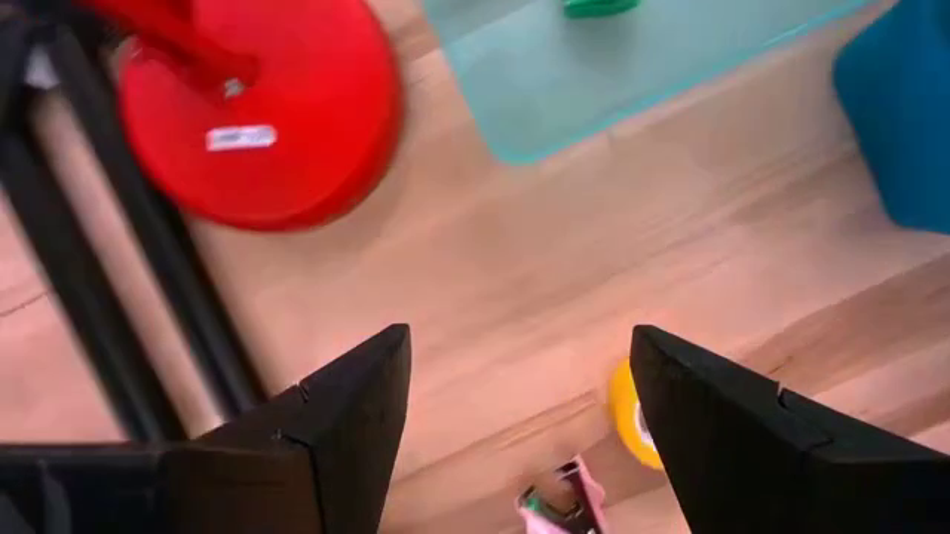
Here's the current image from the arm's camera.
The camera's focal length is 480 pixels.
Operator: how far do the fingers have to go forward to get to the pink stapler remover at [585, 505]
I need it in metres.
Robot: It's 0.107 m.
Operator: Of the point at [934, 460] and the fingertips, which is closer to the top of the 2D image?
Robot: The fingertips are nearer the top of the 2D image than the point at [934, 460].
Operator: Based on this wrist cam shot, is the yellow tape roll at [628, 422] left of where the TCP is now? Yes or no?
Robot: no
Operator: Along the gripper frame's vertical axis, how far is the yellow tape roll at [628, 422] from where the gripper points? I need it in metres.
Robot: Go 0.105 m down.
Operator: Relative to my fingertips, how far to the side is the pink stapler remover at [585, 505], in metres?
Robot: About 0.048 m right.
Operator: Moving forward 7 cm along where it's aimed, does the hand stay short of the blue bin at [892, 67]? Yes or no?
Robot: yes
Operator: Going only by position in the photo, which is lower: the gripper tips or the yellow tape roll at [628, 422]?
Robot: The yellow tape roll at [628, 422] is lower in the photo.
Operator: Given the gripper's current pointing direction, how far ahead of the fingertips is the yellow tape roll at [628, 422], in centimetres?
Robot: About 11.4 cm, forward only.
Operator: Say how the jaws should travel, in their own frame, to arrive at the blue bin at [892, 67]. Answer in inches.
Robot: It's 7.2 in right, 2.7 in up and 5.7 in forward.
